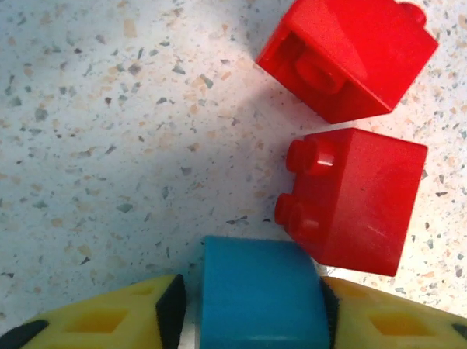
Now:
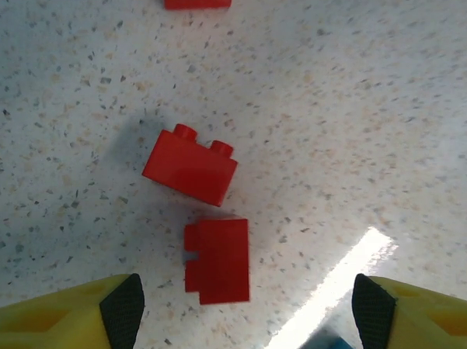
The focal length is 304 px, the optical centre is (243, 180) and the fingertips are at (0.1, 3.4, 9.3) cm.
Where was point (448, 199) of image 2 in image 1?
out of view
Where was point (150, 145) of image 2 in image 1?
[264, 8]
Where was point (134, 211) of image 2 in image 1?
[219, 103]
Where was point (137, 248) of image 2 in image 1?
[210, 159]
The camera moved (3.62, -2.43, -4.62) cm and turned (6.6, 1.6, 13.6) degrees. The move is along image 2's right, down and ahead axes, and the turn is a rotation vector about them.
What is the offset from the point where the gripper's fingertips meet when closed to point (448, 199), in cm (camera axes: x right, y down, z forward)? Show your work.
In image 1: out of view, so can't triangulate
Depth ≈ 16.7 cm
Right of the camera = (x - centre x) × depth / focal length = (448 - 243) × 16.7 / 304 = 11.3 cm
Down from the camera = (y - centre y) × depth / focal length = (199 - 180) × 16.7 / 304 = 1.0 cm
From the fingertips = (right, down, depth) - fingertips = (11.3, 1.0, 16.7) - (0.1, 3.4, 9.3) = (11.2, -2.4, 7.4) cm
Between the fingers? no
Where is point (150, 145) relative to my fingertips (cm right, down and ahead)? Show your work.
In image 1: (264, 8)
Lens distortion: small
With the camera's turn undone = (264, 8) rotated by (-6.6, -1.6, -13.6) degrees = (220, 52)
Shift in y = 52 - 145 = -93 px
Pixels from centre = 52 - 180 = -128 px
Depth = (focal length × move down - pixels from centre × move ahead) / shift = (304 × (-2.43) - (-128) × (-4.62)) / (-93) = (-738.72 - 591.36) / (-93) = -1330.08 / (-93) = 14.3 cm
Right of the camera = (x - centre x) × depth / focal length = (150 - 243) × 14.3 / 304 = -4.4 cm
Down from the camera = (y - centre y) × depth / focal length = (145 - 180) × 14.3 / 304 = -1.6 cm
From the fingertips = (right, down, depth) - fingertips = (-4.4, -1.6, 14.3) - (0.1, 3.4, 9.3) = (-4.5, -5.0, 5.0) cm
Between the fingers? no
